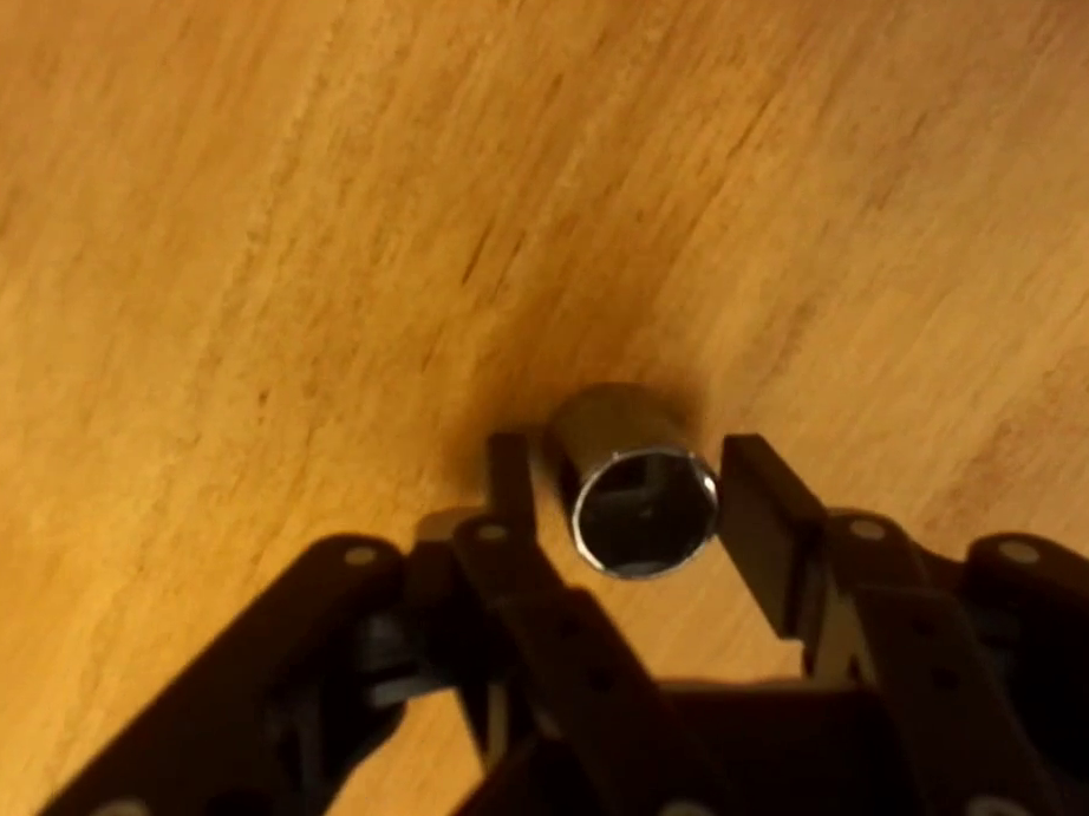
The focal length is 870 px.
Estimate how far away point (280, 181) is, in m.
0.144
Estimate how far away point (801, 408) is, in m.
0.171
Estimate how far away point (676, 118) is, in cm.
14.7
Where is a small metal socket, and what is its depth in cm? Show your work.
Pixel: (638, 493)
Endpoints: (607, 384), (662, 573)
Size in the image = √((662 - 607)² + (573 - 384)²) = 197 px
Actual size ≈ 3.6 cm
Depth = focal length × actual size / size in the image = 870 × 3.6 / 197 = 15.9 cm
